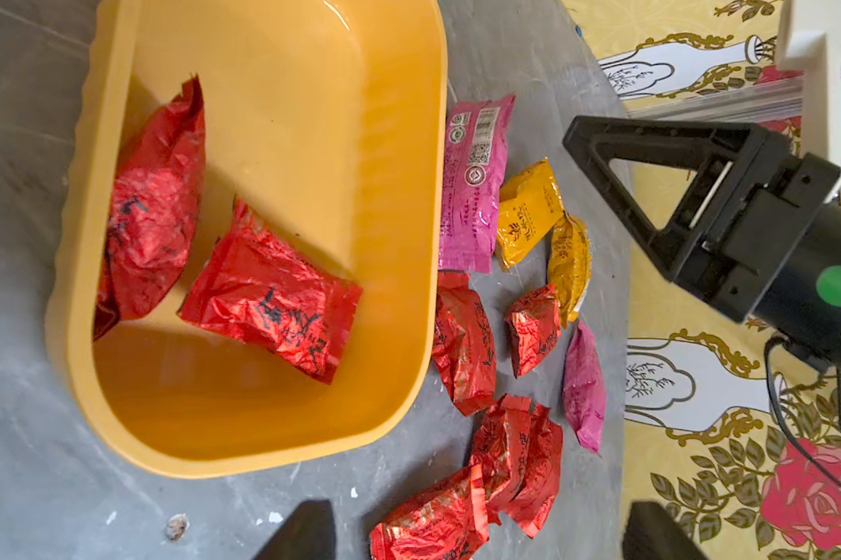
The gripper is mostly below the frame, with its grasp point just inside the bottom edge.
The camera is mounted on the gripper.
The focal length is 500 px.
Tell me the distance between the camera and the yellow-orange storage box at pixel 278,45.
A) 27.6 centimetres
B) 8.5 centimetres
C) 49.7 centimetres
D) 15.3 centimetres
A) 27.6 centimetres

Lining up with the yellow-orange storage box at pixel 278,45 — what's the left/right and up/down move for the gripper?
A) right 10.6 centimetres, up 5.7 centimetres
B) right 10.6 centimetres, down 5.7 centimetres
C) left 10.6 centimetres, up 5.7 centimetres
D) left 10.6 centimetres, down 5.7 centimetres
C) left 10.6 centimetres, up 5.7 centimetres

